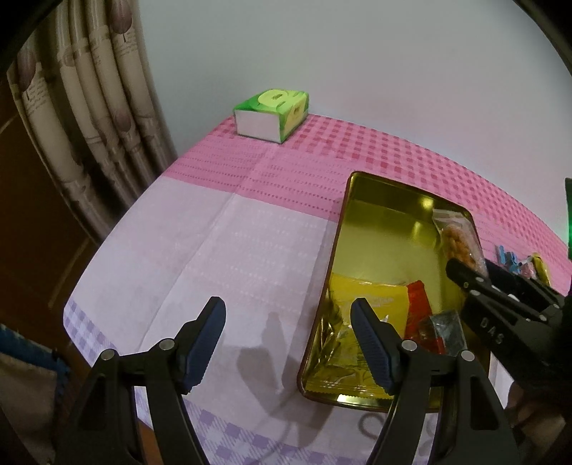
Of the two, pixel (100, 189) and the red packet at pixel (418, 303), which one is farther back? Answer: pixel (100, 189)
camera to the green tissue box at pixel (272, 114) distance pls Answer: 317 mm
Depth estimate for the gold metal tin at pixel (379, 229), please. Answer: 251 mm
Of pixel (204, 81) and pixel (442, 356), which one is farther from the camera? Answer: pixel (204, 81)
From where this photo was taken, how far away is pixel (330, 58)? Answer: 320 mm
